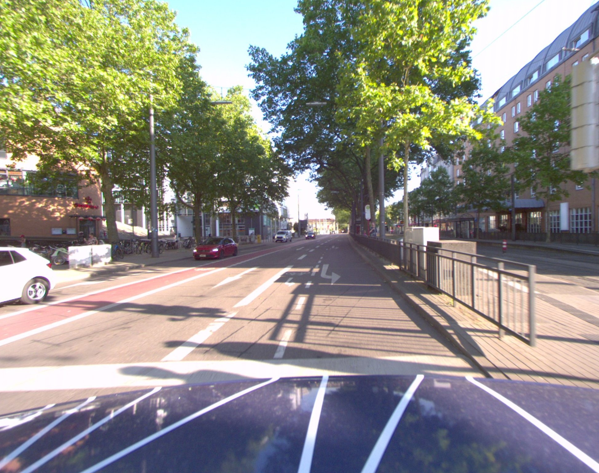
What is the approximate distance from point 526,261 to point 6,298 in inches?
711

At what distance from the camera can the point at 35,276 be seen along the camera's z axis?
758 centimetres

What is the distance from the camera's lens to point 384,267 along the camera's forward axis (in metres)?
10.7

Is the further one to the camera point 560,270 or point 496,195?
point 496,195

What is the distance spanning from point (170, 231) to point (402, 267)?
74783 millimetres

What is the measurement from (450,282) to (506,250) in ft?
59.4

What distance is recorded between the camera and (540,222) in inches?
1463

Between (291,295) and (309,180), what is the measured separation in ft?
85.5

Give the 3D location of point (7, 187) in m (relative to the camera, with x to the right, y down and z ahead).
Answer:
(-34.49, -5.83, 37.17)

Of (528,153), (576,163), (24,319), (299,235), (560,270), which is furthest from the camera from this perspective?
(299,235)

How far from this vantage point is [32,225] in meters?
38.1

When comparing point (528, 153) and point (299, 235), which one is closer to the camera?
point (528, 153)

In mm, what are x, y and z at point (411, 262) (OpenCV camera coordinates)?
(3101, 704, 7369)

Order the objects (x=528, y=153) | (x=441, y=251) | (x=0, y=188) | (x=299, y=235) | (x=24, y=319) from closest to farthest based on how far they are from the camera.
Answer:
(x=441, y=251) → (x=24, y=319) → (x=528, y=153) → (x=0, y=188) → (x=299, y=235)

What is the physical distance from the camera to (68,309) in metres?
7.42

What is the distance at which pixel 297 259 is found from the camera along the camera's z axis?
17031 mm

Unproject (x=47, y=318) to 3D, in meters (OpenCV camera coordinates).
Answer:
(-5.42, 1.78, 6.69)

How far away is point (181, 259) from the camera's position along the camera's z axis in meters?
19.4

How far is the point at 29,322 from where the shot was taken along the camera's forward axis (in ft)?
21.2

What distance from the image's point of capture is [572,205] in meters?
31.4

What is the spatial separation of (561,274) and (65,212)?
5057 cm

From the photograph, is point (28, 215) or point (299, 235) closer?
point (28, 215)

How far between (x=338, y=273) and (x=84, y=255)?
1207 cm
